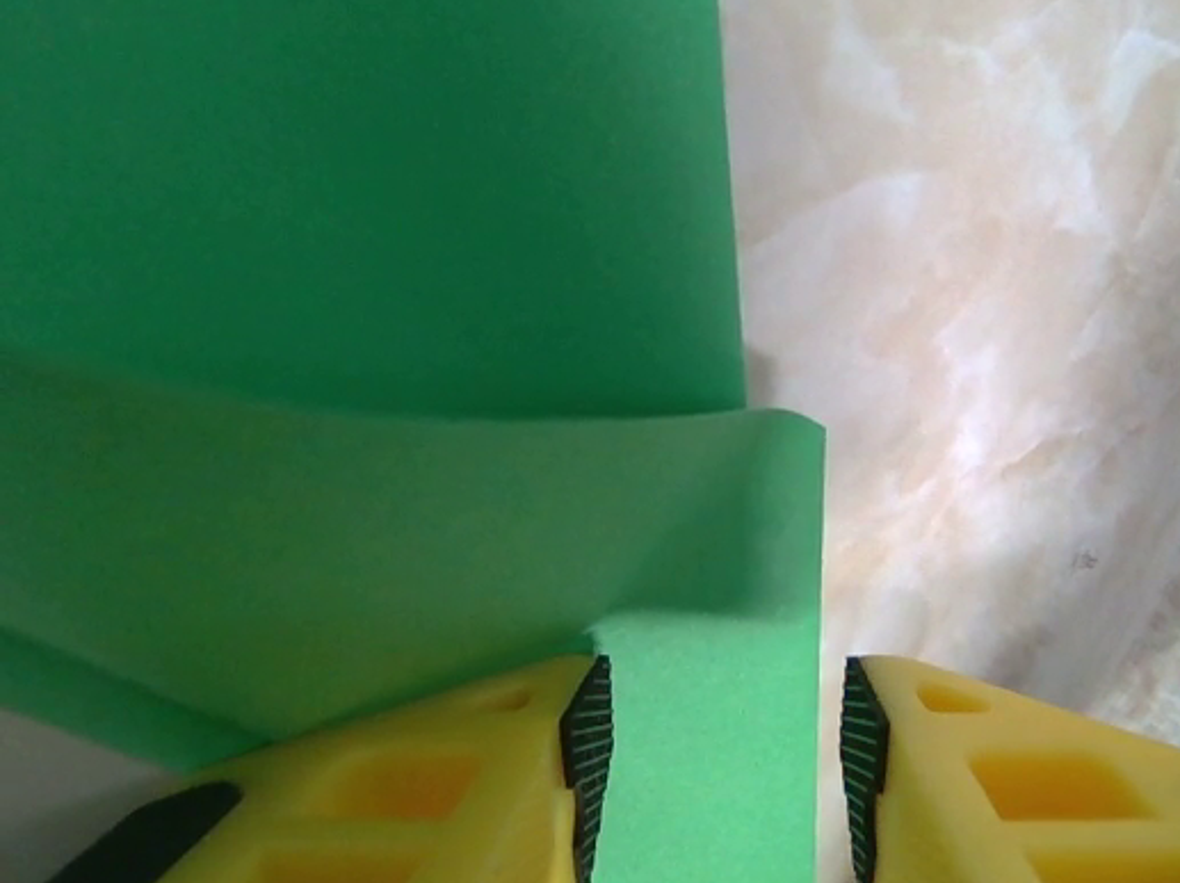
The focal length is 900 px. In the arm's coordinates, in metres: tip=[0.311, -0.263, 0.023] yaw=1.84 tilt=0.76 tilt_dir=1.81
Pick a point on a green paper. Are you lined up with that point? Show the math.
Green paper: at (361, 110)
Where the gripper would land if lowered straight down: (681, 661)
Gap right in the picture ≈ -0.023 m
Gap up in the picture ≈ 0.061 m
Picture right, in the arm's axes = (cos(yaw), sin(yaw)) = (cos(1.84), sin(1.84)) = (-0.266, 0.964)
Picture up, in the arm's axes = (-sin(yaw), cos(yaw)) = (-0.964, -0.266)
Move = gap right × picture right + gap up × picture up = -0.023 × (-0.266, 0.964) + 0.061 × (-0.964, -0.266) = (-0.053, -0.038) m
New position = tip + move = (0.311, -0.263) + (-0.053, -0.038) = (0.258, -0.301) m
Length of the move = √((-0.053)² + (-0.038)²) = 0.065 m
Lined up (within 0.02 m)? 0.065 ≥ 0.02, so no
